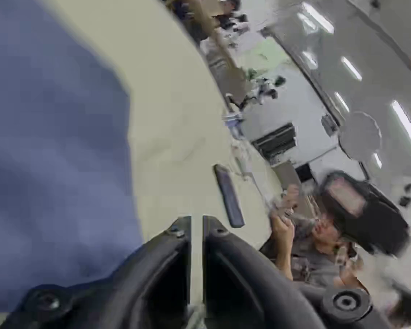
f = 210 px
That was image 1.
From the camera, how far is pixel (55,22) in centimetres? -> 15.3
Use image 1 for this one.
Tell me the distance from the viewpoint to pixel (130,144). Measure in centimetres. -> 23.4
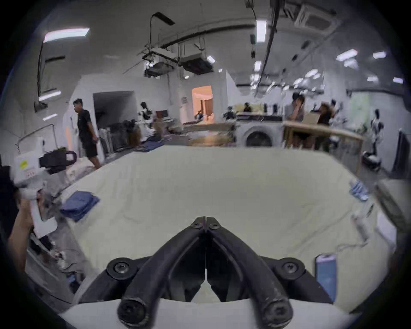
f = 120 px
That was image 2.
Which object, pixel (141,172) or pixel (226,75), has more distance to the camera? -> pixel (226,75)
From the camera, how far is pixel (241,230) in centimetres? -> 30.4
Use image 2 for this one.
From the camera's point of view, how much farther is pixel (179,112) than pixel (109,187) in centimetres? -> 535.6
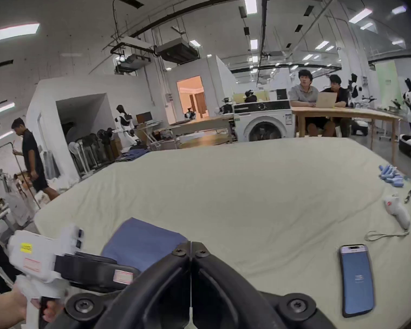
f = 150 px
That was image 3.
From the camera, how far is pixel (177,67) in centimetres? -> 587.5
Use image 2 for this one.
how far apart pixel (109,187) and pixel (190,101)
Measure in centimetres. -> 666.8
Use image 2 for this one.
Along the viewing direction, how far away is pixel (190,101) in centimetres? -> 613.1
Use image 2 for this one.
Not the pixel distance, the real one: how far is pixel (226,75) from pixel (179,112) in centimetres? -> 320.3
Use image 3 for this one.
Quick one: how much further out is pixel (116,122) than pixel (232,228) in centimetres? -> 319.8
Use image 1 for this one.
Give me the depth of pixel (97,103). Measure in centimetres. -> 19.5
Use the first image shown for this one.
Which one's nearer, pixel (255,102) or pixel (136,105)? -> pixel (136,105)
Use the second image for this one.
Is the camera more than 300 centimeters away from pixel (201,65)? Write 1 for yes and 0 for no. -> 1
